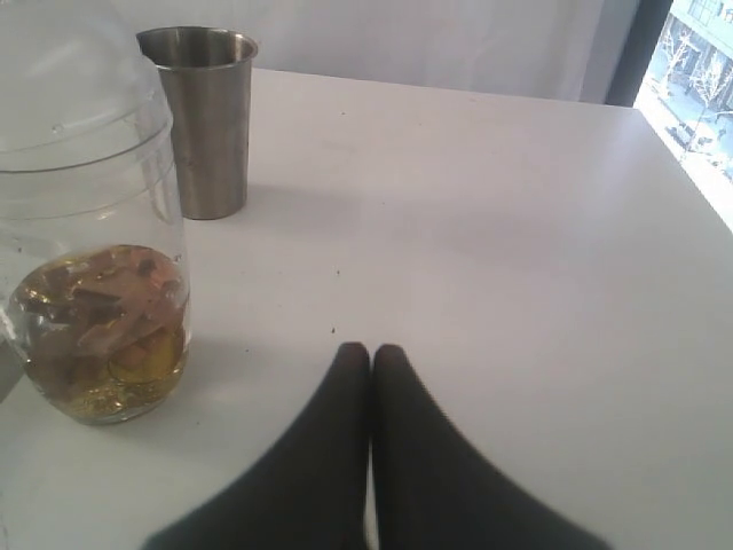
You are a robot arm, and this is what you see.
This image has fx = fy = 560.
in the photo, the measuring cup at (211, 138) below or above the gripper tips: above
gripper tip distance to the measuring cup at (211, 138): 31.8 cm
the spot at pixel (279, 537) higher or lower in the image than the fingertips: lower
